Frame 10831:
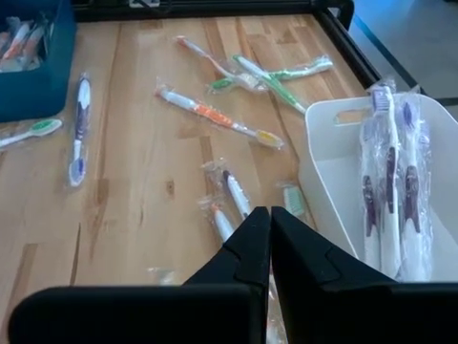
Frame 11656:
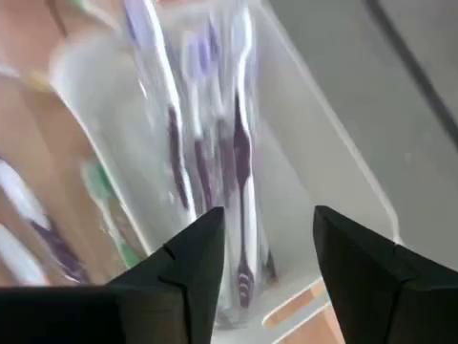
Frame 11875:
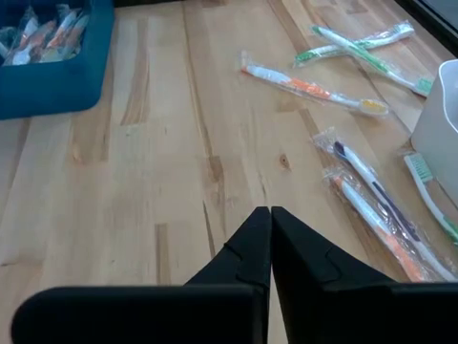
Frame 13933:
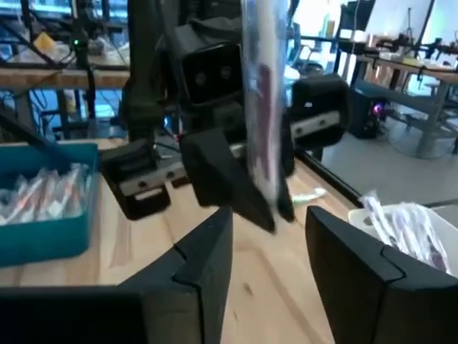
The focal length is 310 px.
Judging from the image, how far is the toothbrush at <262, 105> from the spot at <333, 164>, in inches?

112.7 inches

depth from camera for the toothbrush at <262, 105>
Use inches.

5.4 inches

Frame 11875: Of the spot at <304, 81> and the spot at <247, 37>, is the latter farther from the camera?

Yes

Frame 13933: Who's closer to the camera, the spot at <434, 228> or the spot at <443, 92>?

The spot at <434, 228>

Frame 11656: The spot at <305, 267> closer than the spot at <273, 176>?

Yes

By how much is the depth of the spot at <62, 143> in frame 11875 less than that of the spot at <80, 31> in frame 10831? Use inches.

7.2 inches

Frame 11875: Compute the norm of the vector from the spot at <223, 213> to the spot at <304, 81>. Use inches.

7.9 inches

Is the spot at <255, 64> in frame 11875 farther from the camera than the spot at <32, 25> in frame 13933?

No

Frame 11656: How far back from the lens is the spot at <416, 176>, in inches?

47.8 inches

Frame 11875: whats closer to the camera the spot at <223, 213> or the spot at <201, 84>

The spot at <223, 213>

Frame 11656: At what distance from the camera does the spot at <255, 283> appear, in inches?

7.4 inches

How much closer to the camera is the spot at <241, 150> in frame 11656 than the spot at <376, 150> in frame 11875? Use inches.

4.6 inches

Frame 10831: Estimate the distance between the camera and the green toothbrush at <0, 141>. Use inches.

13.9 inches

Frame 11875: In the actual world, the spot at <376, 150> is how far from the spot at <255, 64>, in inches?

7.5 inches

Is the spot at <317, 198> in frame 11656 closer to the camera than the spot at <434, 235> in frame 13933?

Yes

